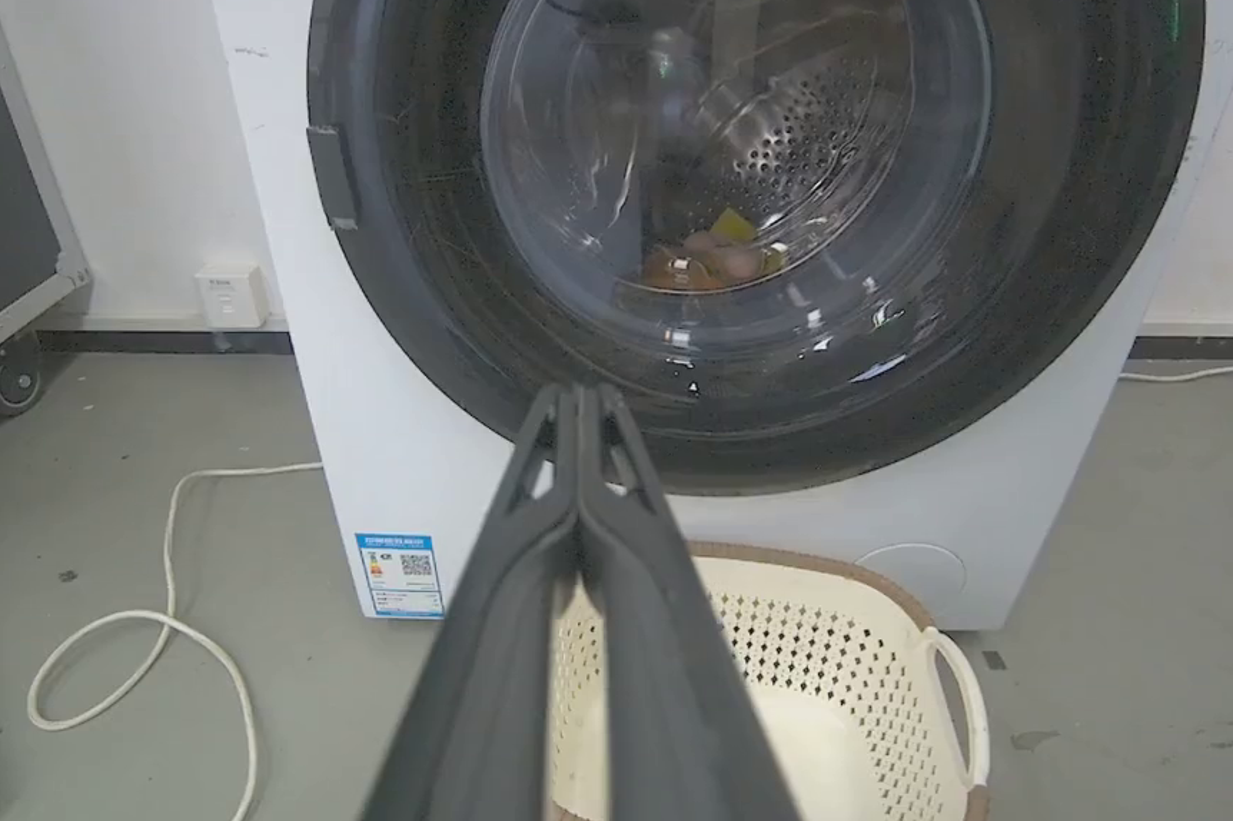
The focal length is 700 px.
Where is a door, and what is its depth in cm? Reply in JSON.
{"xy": [392, 292], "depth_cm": 45.9}
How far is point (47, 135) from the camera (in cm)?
100.4
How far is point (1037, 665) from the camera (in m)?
0.656
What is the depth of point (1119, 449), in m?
0.917
